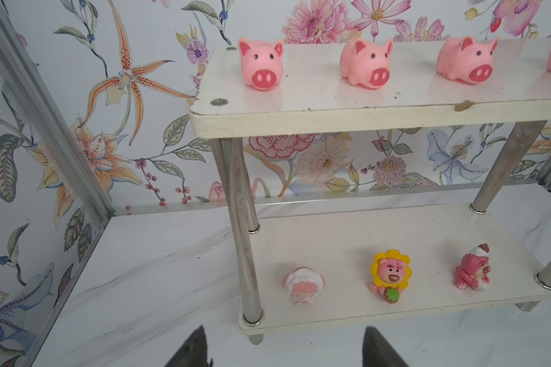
[request] To reach the whitish round-headed figurine near x=303, y=282 starting at the pink pig near x=465, y=56, which would be the wrong way to move in the image, left or right?
[reply] Right.
[request] Which way in the image should the pink pig near x=465, y=56 be dragged so it ends up nearer the whitish round-headed figurine near x=303, y=282, right or left?
[reply] Left.
